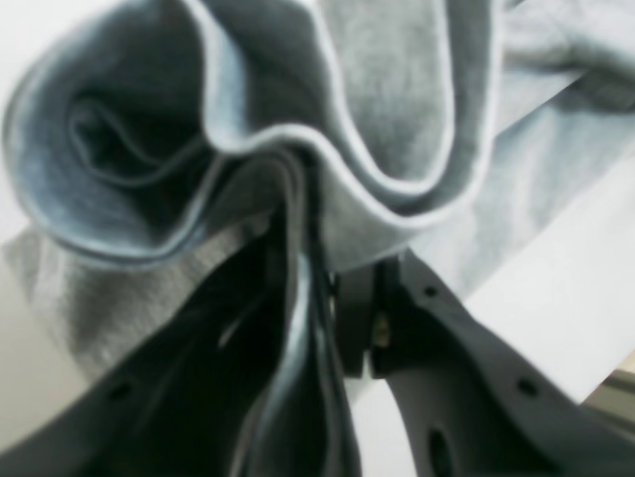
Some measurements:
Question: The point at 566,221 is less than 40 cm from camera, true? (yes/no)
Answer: Yes.

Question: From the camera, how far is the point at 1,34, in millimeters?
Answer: About 183 mm.

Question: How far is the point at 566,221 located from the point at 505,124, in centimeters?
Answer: About 7.2 cm.

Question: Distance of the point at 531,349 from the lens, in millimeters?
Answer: About 224 mm.

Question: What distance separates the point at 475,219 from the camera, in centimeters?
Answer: About 20.3 cm.

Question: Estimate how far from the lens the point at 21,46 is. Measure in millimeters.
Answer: About 184 mm.

